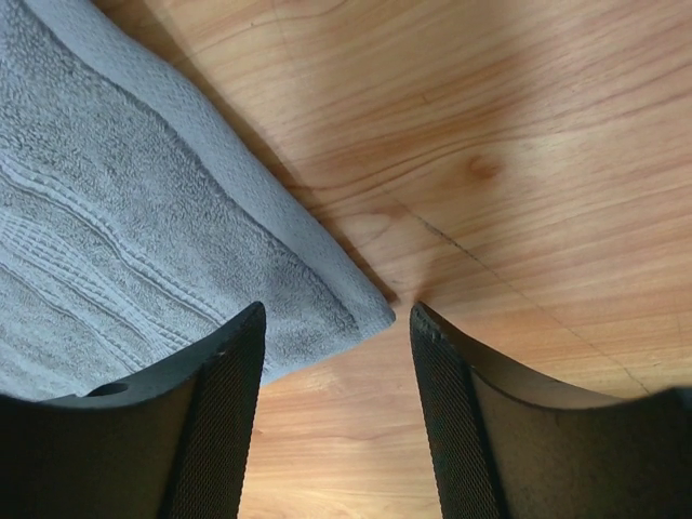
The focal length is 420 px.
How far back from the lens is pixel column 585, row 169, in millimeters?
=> 110 millimeters
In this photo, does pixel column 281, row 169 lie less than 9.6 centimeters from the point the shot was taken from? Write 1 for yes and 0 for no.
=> 0
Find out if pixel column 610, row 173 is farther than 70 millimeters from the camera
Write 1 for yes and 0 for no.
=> 1
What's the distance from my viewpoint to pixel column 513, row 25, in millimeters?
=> 94 millimeters
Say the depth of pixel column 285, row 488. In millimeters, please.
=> 256 millimeters
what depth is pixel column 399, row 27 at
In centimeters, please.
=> 9.9 centimeters
